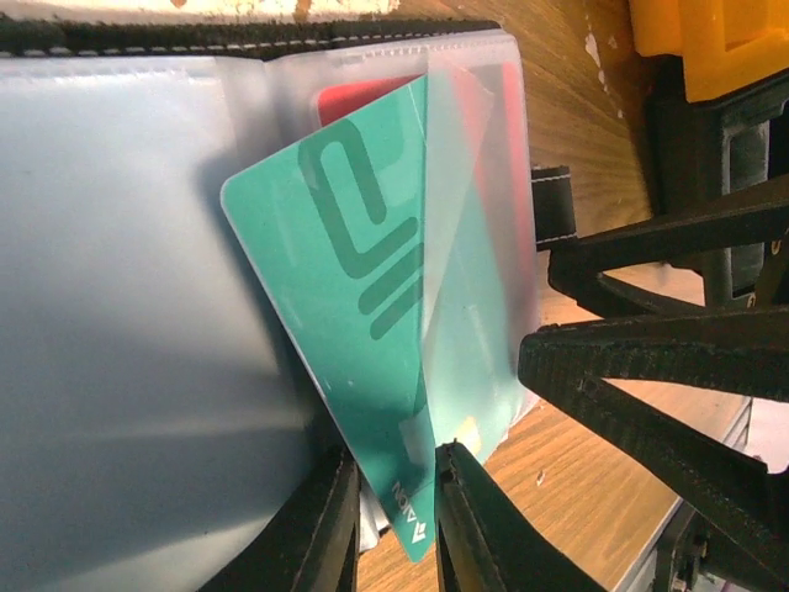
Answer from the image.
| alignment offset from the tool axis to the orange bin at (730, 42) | Right: 4.3 inches, up: 3.2 inches |
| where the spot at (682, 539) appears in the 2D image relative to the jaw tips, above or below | Below |
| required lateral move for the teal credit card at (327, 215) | Left |
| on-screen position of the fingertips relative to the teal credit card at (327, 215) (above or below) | Below |
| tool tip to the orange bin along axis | 4.1 inches |
